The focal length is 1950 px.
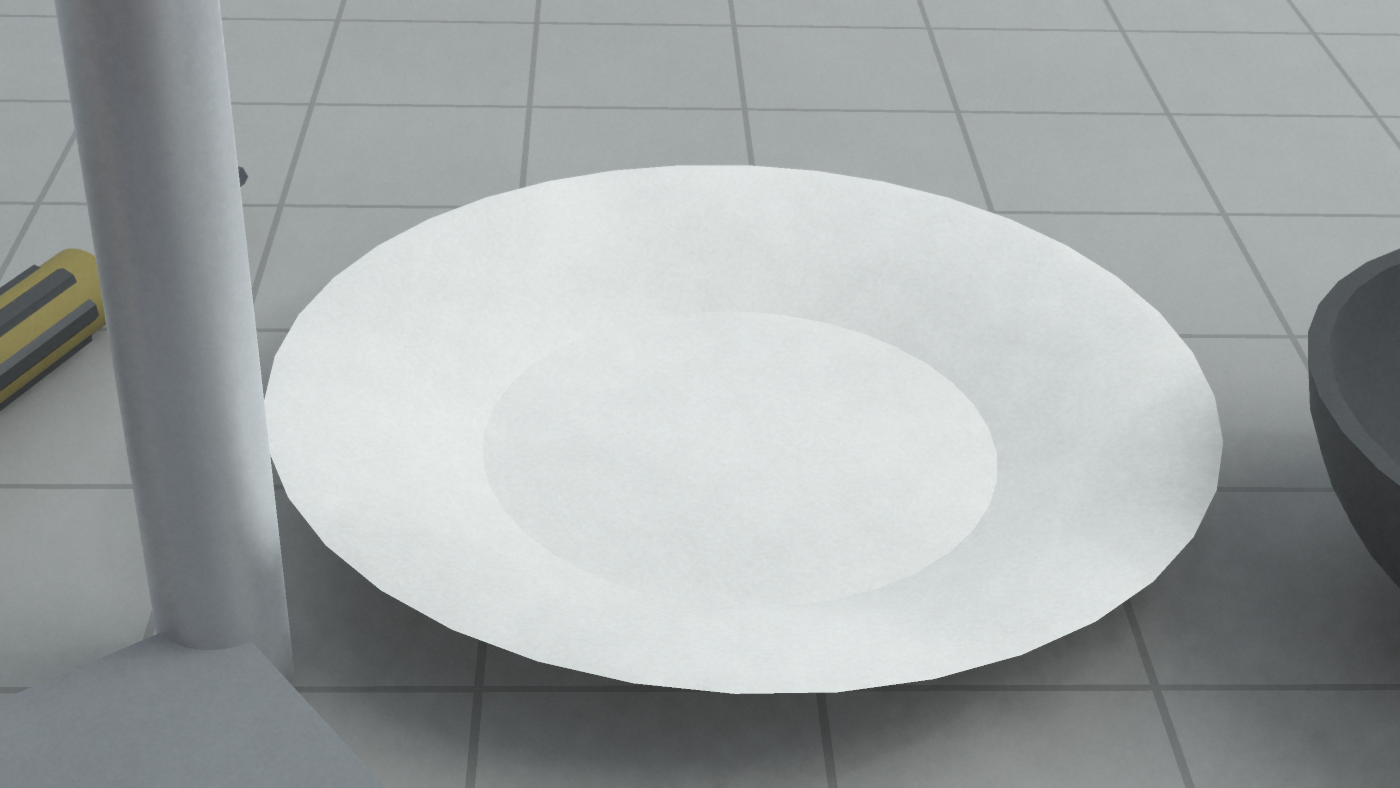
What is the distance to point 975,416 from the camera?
31.0 cm

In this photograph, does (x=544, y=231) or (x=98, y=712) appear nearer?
(x=98, y=712)

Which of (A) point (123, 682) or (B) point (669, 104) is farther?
(B) point (669, 104)

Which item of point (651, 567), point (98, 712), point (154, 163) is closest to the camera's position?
point (154, 163)

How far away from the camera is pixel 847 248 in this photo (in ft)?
1.12

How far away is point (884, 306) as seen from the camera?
0.33 m

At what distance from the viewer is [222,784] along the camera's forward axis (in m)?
0.23

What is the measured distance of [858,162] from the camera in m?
0.39

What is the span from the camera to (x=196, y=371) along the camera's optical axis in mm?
224

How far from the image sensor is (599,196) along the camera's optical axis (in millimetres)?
345

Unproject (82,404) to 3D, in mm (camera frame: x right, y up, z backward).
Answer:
(-99, -2, -312)

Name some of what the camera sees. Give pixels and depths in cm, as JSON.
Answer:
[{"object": "plate", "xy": [743, 429], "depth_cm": 30.5}]

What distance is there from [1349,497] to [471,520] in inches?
4.72

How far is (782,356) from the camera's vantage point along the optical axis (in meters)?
0.32

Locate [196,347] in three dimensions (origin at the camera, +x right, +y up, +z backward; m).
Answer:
(-0.058, 0.005, -0.222)

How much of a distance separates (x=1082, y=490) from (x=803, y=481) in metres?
0.04

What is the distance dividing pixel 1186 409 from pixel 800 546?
6.3 centimetres

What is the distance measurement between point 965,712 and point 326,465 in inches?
3.75
